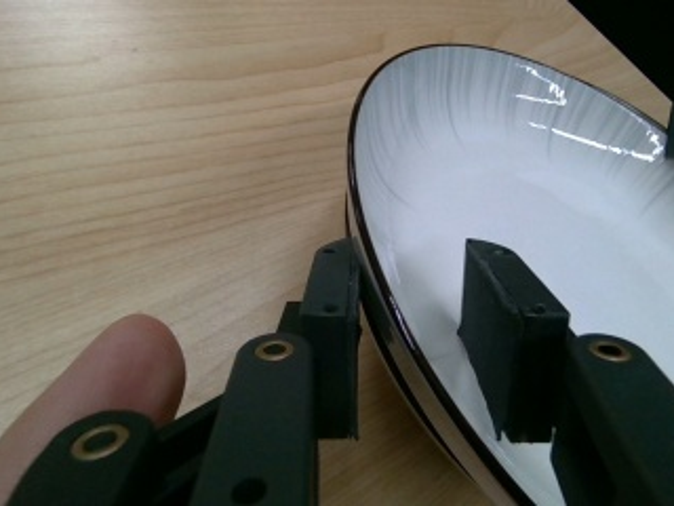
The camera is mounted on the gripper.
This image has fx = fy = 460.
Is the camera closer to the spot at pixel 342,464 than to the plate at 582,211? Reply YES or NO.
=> YES
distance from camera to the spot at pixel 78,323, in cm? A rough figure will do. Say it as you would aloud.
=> Twelve centimetres
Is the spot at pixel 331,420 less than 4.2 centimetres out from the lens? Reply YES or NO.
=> NO
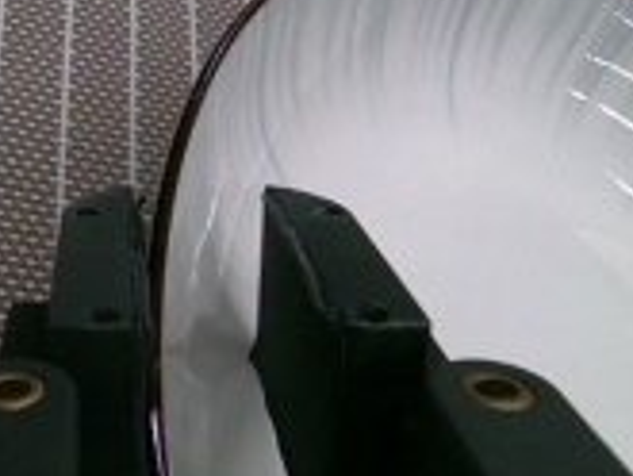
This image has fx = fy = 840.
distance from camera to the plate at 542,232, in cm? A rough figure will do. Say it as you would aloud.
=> Eighteen centimetres
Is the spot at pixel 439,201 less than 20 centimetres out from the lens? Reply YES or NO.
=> YES
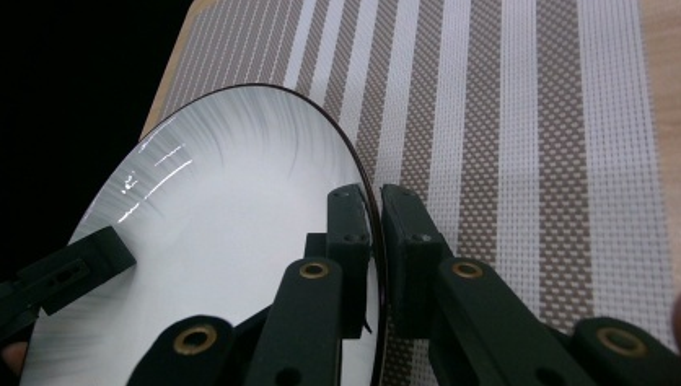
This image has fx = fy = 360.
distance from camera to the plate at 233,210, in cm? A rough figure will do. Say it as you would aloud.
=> Seventeen centimetres
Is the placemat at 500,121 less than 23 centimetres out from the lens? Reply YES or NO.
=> YES
